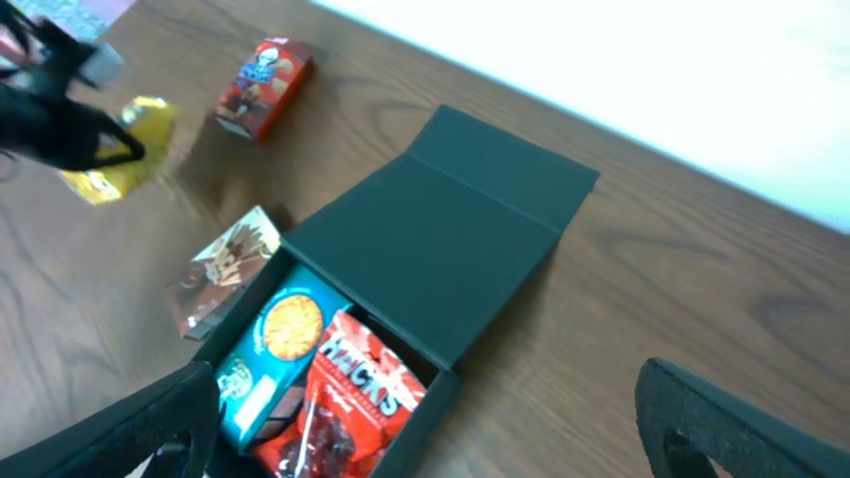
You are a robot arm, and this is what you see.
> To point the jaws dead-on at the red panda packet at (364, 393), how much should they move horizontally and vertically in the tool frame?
Left by 2 inches, then down by 8 inches.
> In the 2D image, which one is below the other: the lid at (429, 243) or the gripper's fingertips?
The gripper's fingertips.
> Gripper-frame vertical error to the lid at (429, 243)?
Down by 4 inches.
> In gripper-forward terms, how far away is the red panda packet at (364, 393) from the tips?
About 8 inches.
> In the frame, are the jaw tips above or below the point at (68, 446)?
Above.
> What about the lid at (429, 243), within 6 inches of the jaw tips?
Nope.
